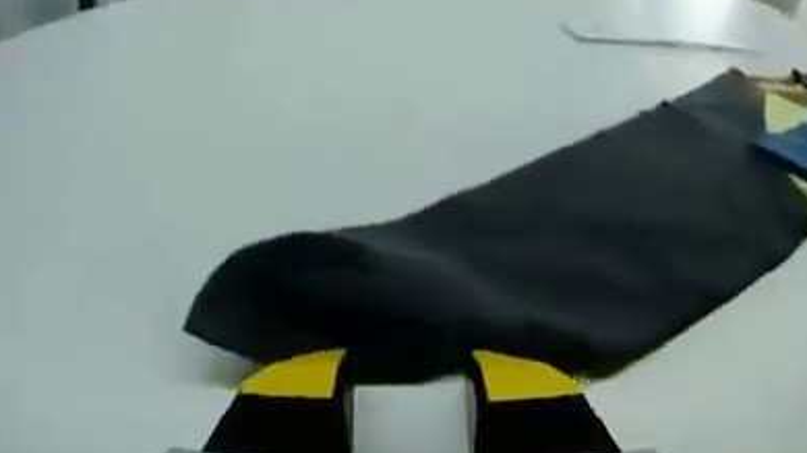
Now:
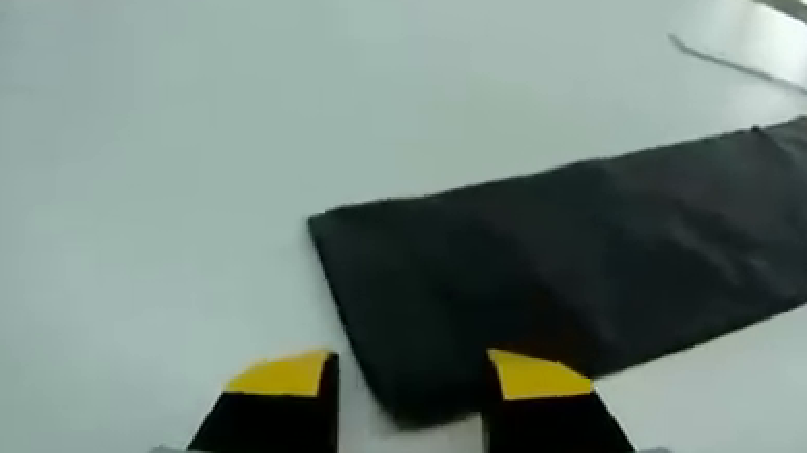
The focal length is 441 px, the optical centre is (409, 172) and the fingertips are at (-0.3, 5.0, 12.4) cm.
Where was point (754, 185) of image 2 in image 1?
[675, 163]
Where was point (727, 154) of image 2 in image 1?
[640, 137]
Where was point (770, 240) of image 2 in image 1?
[704, 224]
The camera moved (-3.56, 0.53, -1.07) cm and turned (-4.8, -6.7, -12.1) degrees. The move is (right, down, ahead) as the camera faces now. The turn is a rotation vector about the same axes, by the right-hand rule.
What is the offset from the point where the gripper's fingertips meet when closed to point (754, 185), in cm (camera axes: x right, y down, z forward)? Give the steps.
Same point in image 1: (675, 163)
Lens distortion: too large to triangulate
Depth by eye ≈ 20.7 cm
Right of the camera ≈ 20.9 cm
Down from the camera ≈ 0.8 cm
From the fingertips = (right, down, depth) - fingertips = (20.9, 0.8, 20.7) - (-0.3, 5.0, 12.4) = (21.2, -4.2, 8.3) cm
Between the fingers? no
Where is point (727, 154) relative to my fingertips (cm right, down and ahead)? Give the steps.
Same point in image 1: (640, 137)
Lens distortion: too large to triangulate
Depth by eye ≈ 22.7 cm
Right of the camera ≈ 20.2 cm
Down from the camera ≈ -1.2 cm
From the fingertips = (right, down, depth) - fingertips = (20.2, -1.2, 22.7) - (-0.3, 5.0, 12.4) = (20.5, -6.2, 10.3) cm
Between the fingers? no
